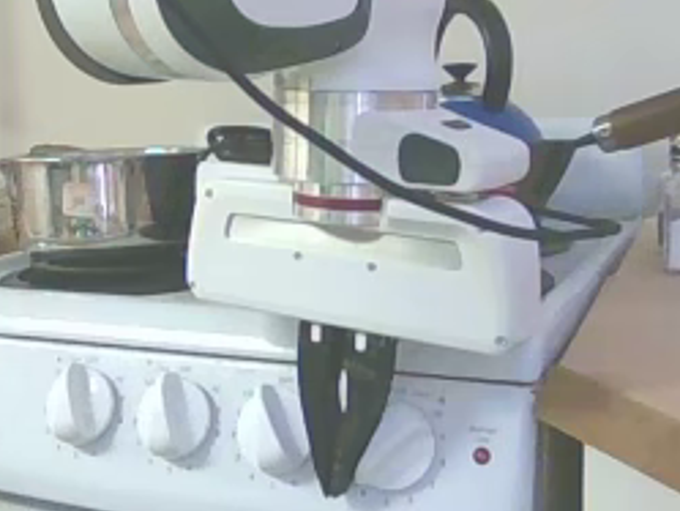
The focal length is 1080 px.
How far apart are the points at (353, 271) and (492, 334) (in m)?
0.08
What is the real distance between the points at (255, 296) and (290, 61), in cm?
15.8
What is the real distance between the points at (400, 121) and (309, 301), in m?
0.11
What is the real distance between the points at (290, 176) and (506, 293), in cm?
12.1
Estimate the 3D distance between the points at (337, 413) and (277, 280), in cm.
7.8
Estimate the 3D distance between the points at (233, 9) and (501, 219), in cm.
16.1
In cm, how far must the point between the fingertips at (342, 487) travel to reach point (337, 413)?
4.7
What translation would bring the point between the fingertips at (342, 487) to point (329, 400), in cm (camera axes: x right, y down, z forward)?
-0.9, -5.1, -1.4
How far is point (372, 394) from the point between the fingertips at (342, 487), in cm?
6.1
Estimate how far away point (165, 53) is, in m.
0.49
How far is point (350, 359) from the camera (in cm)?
57.3
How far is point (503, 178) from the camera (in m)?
0.51
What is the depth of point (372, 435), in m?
0.59
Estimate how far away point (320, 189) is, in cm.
55.3
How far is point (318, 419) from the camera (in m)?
0.59
